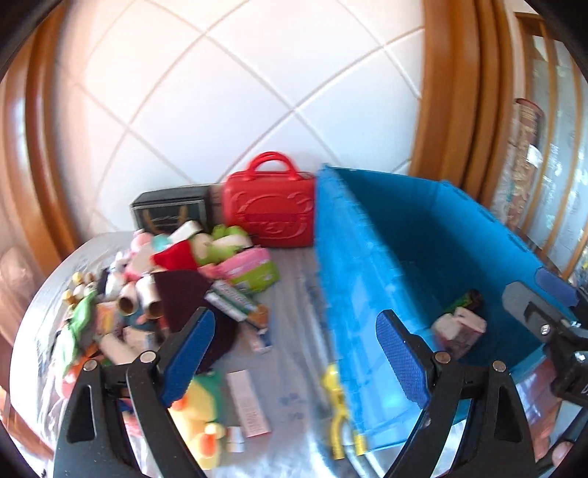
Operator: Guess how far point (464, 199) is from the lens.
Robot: around 0.465m
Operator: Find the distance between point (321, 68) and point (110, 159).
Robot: around 0.806m
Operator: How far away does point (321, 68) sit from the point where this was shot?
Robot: around 0.544m
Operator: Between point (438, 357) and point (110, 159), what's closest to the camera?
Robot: point (438, 357)
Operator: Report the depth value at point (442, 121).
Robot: around 0.570m
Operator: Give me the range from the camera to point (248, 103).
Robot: around 0.594m
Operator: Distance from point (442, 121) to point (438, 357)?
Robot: around 0.834m
